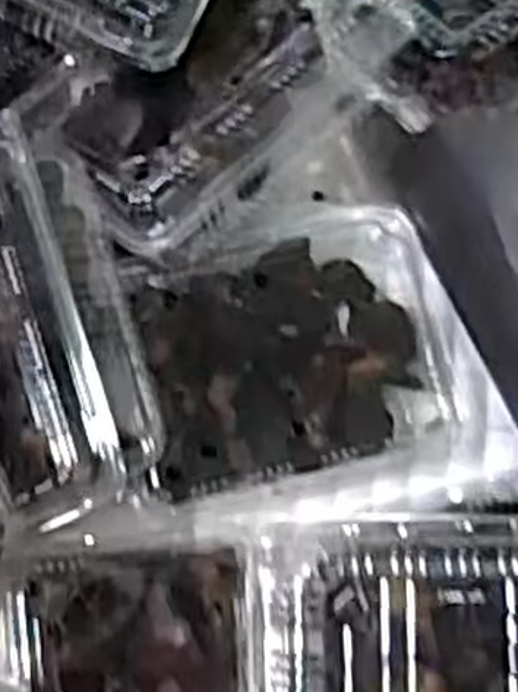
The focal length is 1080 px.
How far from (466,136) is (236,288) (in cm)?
13.1

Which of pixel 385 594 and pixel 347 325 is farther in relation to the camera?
pixel 347 325

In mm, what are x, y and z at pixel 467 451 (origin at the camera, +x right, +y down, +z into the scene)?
(112, 58, 590)

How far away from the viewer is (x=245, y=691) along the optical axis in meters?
0.486

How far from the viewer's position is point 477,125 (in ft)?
1.712

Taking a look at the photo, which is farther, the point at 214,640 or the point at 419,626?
the point at 214,640

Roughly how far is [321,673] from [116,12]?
0.302 metres

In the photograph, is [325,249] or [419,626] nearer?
[419,626]

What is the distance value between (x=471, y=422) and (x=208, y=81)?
22.6 centimetres

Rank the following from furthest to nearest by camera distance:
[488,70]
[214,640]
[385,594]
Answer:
1. [488,70]
2. [214,640]
3. [385,594]

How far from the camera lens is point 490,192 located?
1.716 ft

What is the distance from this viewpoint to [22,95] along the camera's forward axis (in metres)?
0.563

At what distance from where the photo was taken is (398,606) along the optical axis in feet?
1.496

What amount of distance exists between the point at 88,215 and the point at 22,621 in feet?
0.622

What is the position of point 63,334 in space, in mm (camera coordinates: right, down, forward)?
(-82, -5, 448)

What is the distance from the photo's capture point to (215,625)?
501 mm

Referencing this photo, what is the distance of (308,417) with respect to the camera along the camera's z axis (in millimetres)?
543

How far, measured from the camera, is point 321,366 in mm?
569

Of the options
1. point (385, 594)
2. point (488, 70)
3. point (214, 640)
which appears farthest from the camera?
point (488, 70)

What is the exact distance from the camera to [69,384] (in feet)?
1.459

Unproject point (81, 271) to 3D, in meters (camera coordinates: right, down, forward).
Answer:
(-0.084, -0.035, 0.508)

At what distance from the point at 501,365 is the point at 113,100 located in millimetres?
230

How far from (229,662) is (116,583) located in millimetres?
67
